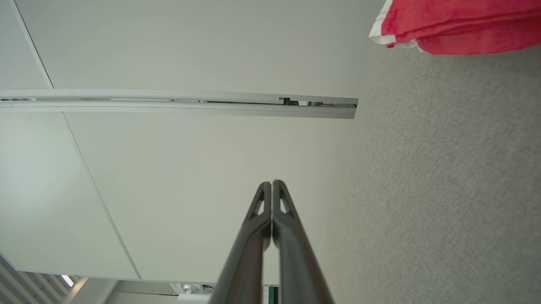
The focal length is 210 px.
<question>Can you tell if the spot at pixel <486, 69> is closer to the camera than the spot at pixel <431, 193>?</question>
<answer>Yep</answer>
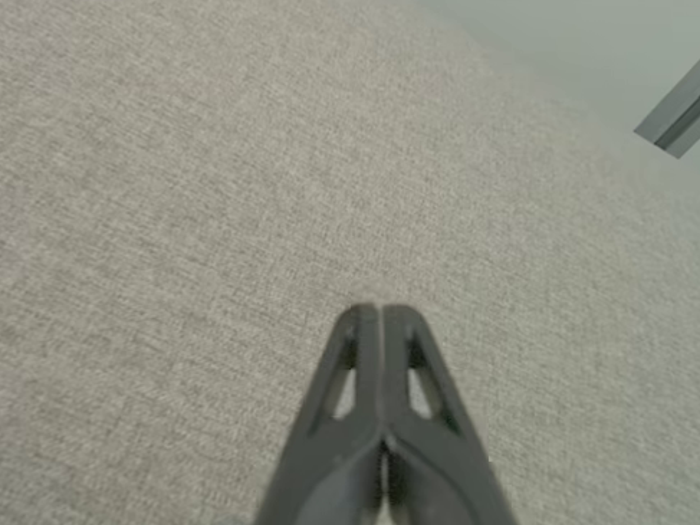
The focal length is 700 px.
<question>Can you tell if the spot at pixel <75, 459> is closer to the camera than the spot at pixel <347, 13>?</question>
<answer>Yep</answer>
